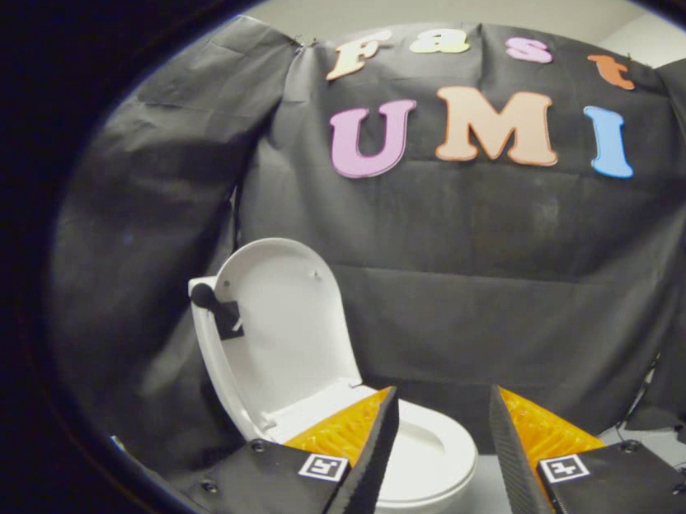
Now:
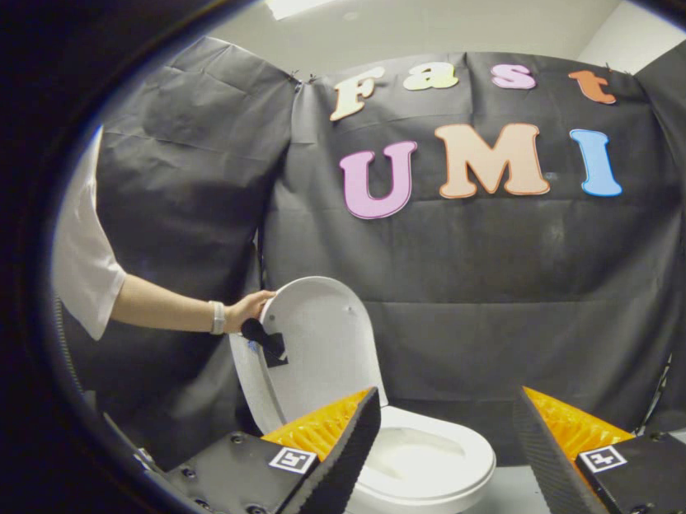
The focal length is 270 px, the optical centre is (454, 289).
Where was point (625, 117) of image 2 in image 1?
[642, 104]
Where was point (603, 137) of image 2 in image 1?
[618, 118]
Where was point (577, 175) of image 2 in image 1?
[587, 152]
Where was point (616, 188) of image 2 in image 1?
[627, 169]
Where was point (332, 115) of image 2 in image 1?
[329, 74]
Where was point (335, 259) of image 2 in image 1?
[314, 219]
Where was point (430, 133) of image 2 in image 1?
[433, 93]
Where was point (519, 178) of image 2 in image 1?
[525, 146]
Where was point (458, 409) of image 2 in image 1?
[437, 392]
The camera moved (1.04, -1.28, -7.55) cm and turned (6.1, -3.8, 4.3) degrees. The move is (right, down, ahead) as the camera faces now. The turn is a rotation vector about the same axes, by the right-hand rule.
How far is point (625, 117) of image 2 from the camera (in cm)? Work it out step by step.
Same point in image 1: (642, 104)
Lens distortion: too large to triangulate
Depth by eye ~ 66.3 cm
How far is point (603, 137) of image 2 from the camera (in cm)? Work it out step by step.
Same point in image 1: (618, 118)
Lens distortion: too large to triangulate
Depth by eye ~ 68.5 cm
